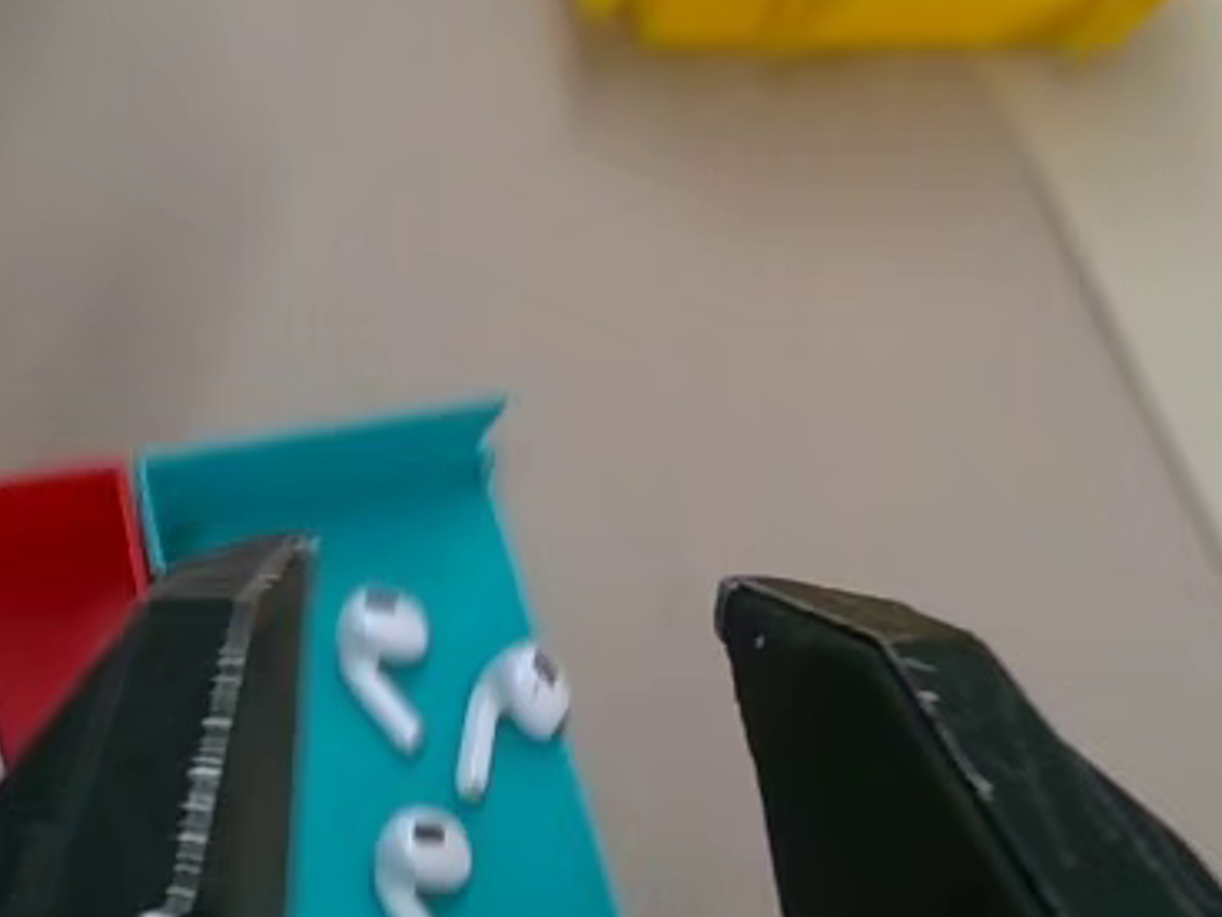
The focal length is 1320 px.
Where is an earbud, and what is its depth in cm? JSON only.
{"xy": [526, 686], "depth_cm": 24.7}
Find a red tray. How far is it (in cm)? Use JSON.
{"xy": [18, 573], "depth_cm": 24.0}
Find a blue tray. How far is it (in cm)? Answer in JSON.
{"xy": [393, 503], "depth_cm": 26.2}
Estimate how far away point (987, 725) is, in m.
0.071
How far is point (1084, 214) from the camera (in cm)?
32.8
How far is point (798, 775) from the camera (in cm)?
8.8
